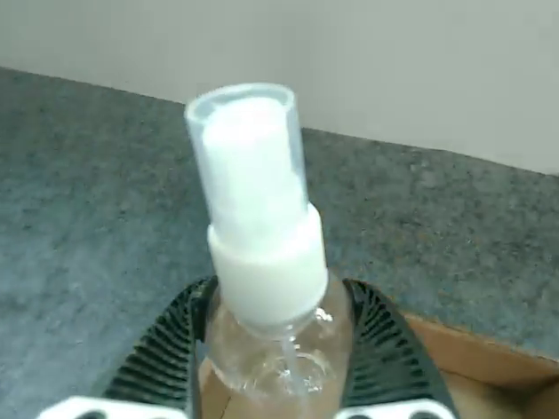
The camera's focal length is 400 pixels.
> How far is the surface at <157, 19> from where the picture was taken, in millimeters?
306 millimeters
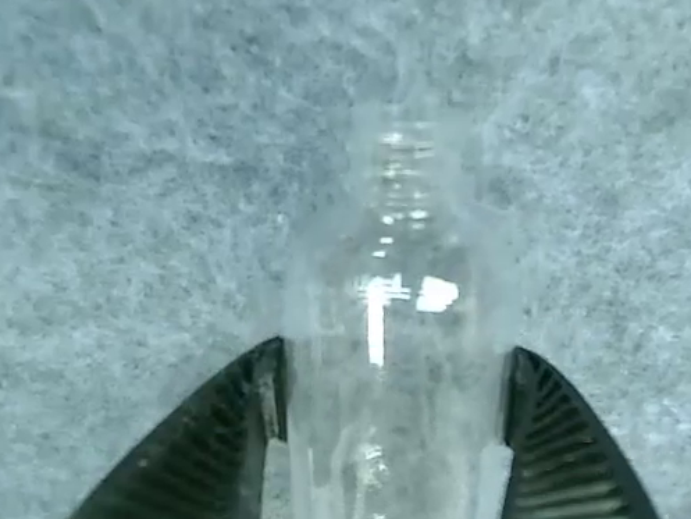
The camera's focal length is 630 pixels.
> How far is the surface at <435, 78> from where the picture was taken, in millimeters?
111 millimeters
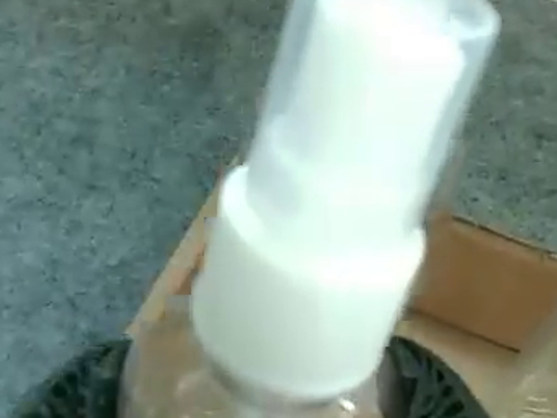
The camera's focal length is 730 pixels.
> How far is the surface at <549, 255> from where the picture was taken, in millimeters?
174 millimeters
